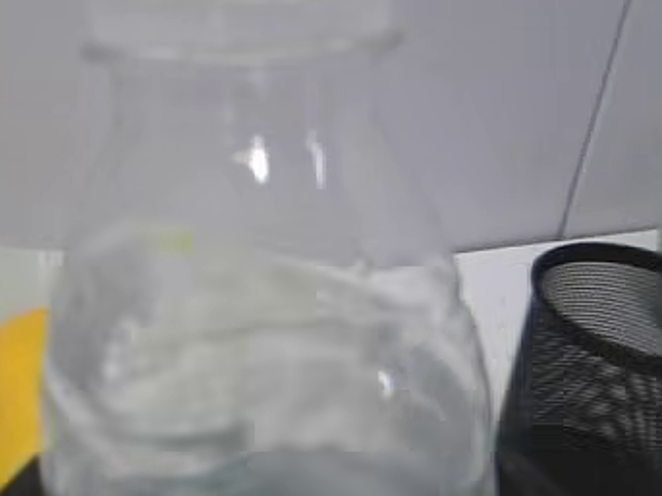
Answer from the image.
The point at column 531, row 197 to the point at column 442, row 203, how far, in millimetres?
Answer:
The segment joining the point at column 531, row 197 and the point at column 442, row 203 has a length of 63 millimetres.
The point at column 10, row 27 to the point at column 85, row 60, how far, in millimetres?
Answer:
The segment joining the point at column 10, row 27 and the point at column 85, row 60 has a length of 36 millimetres.
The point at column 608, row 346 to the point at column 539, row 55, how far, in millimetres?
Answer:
The segment joining the point at column 608, row 346 and the point at column 539, row 55 has a length of 244 millimetres.
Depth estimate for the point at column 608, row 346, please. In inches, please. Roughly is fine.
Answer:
Measured from the camera, the point at column 608, row 346 is 13 inches away.
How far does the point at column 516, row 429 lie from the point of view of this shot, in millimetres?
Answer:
In this image, the depth of the point at column 516, row 429 is roughly 370 millimetres.
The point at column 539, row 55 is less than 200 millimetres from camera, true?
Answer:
no
